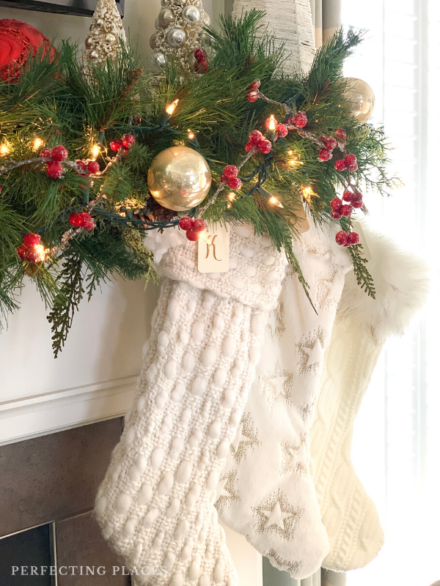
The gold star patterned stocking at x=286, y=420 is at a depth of 93.6 cm.
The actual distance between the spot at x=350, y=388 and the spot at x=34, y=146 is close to 63.0 cm.
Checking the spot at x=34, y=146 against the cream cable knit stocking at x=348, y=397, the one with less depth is the spot at x=34, y=146.
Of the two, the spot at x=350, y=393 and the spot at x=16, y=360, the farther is the spot at x=350, y=393.
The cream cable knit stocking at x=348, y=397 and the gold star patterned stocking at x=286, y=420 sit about 16.6 cm from each other.
